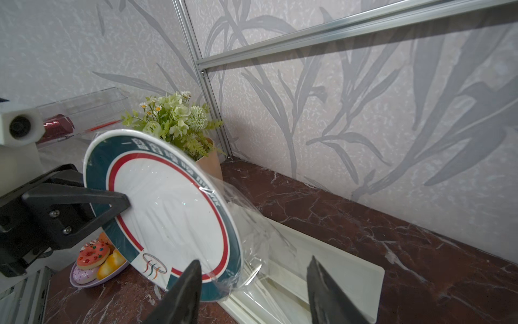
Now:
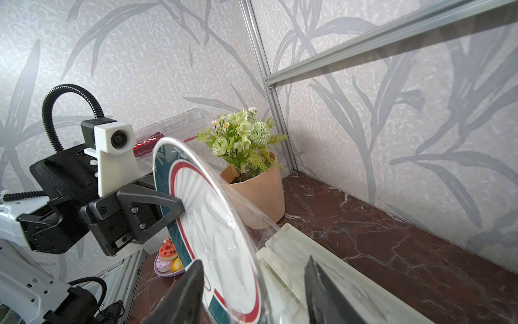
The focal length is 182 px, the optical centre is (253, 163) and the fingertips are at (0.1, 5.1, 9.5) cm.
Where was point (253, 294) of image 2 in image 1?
[221, 253]
